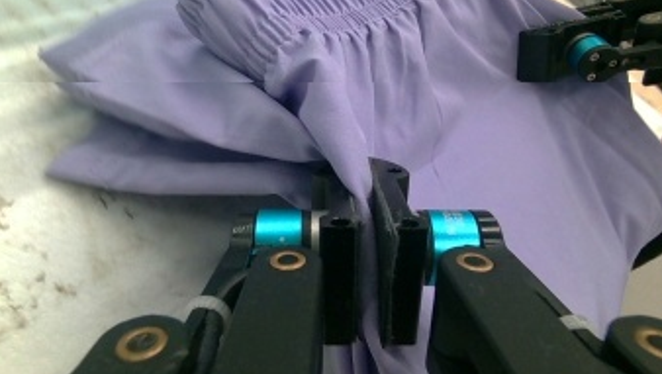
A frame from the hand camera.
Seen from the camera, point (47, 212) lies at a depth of 12 cm.
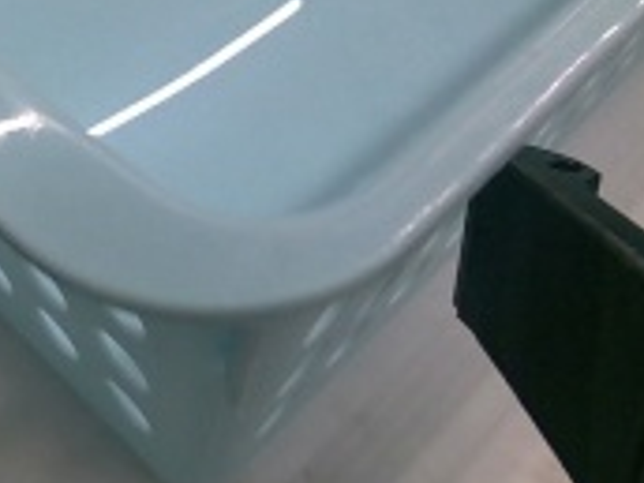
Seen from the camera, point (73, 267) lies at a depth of 7 cm.
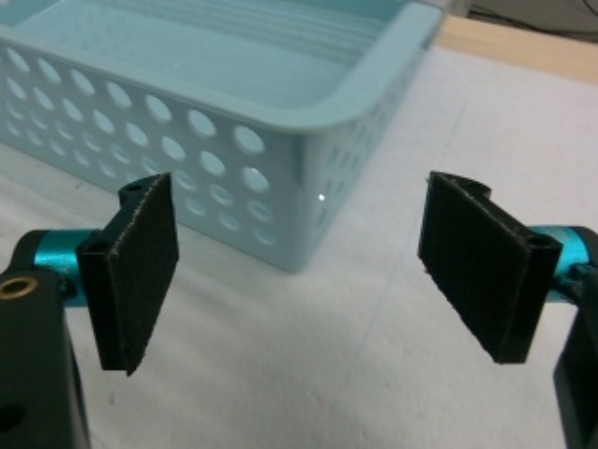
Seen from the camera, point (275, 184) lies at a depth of 12 cm.
